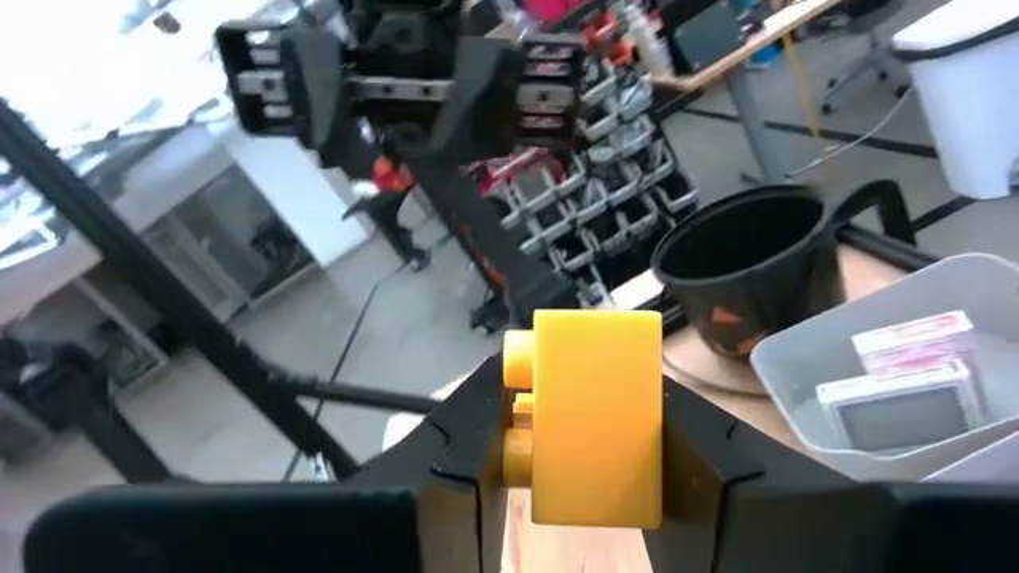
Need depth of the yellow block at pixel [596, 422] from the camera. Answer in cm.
It's roughly 7.3 centimetres from the lens.
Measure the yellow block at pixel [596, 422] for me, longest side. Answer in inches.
around 1.2 inches
